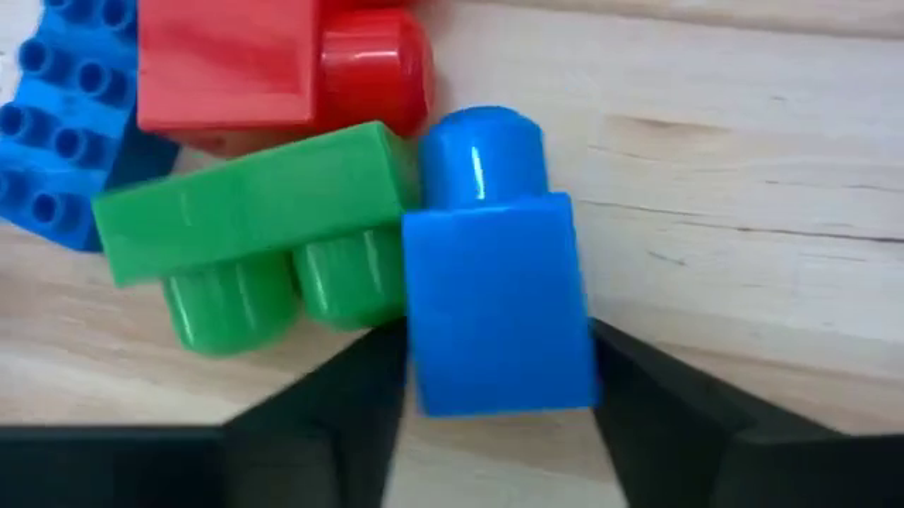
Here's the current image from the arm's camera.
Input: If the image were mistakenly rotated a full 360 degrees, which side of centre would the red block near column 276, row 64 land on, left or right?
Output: left
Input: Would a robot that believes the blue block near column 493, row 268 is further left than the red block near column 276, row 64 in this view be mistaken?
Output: yes
